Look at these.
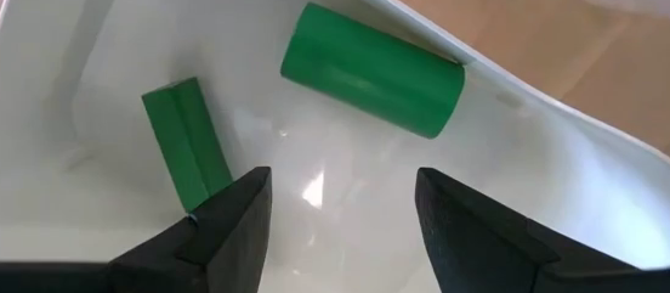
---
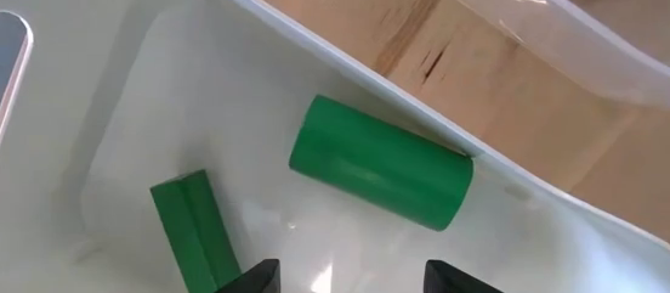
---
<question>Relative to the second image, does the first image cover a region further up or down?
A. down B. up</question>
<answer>A.</answer>
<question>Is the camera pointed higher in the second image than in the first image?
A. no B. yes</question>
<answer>B.</answer>
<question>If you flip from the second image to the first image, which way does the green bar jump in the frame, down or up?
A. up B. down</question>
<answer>A.</answer>
